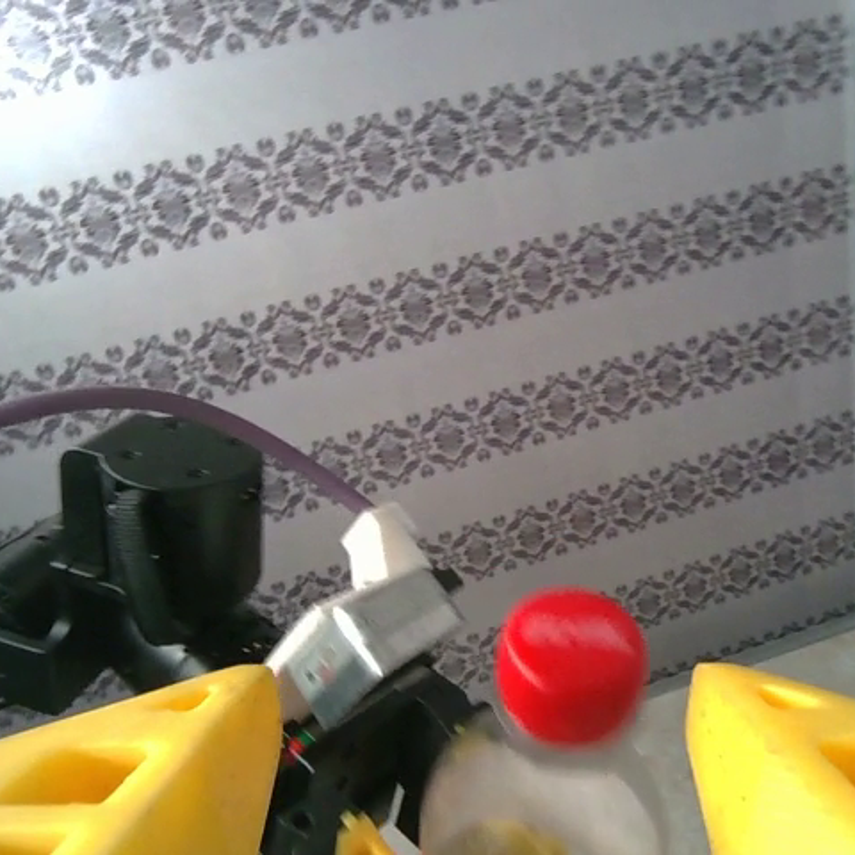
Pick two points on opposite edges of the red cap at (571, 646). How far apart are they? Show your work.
Real size: about 3.1 cm
Opposite edges: (571, 588), (571, 743)
Size in pixels = 743 - 588 = 155 px
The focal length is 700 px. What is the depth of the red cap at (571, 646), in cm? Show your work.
Depth = focal length * real size / size in pixels = 700 * 3.1 / 155 = 14.0 cm
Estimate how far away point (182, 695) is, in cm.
8.1
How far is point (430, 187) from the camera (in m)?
0.622
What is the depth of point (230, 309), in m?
0.619
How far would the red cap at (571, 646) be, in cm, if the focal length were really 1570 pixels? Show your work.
Depth = focal length * real size / size in pixels = 1570 * 3.1 / 155 = 31.4 cm
